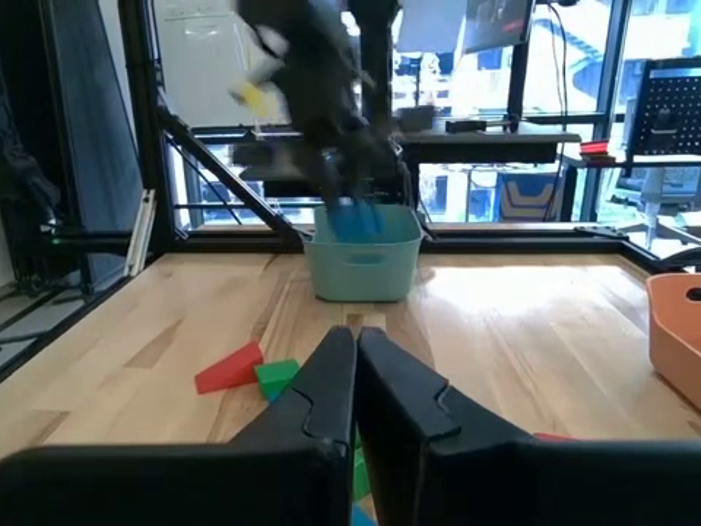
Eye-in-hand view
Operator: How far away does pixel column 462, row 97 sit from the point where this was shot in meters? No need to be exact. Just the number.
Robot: 3.3
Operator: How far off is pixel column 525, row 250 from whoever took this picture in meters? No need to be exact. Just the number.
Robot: 0.8
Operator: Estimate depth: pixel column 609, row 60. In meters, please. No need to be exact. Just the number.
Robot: 3.6
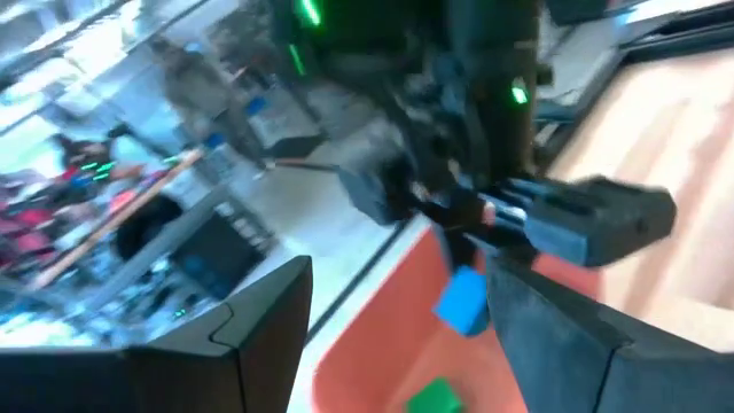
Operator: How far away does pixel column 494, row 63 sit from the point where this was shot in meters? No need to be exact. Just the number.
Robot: 0.2
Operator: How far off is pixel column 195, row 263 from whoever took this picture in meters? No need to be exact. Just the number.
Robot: 2.6
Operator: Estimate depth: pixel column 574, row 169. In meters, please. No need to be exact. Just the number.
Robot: 0.4
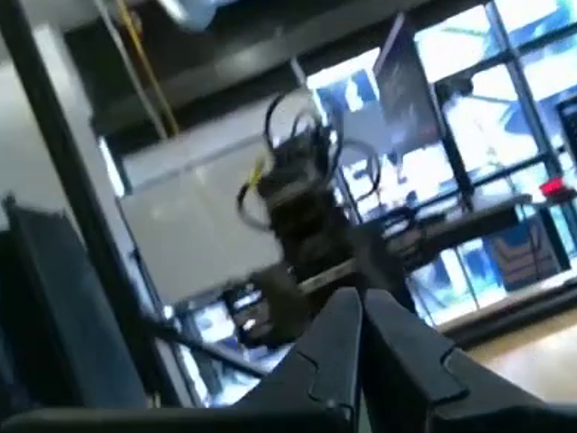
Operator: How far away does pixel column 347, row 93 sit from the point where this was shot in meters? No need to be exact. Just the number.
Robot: 3.5
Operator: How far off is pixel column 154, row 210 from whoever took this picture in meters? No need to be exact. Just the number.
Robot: 3.6
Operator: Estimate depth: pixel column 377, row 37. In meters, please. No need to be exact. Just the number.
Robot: 3.5
